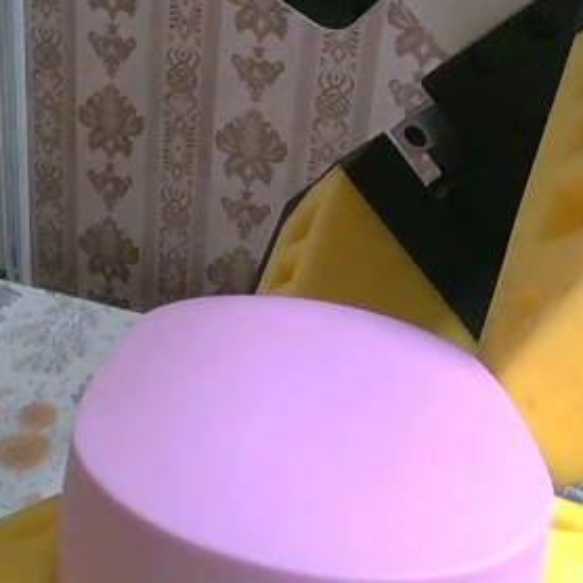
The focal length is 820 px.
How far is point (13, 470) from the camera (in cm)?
55.8
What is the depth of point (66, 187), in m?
0.822
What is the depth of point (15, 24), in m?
0.758
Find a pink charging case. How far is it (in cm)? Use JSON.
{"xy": [309, 498], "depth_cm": 6.4}
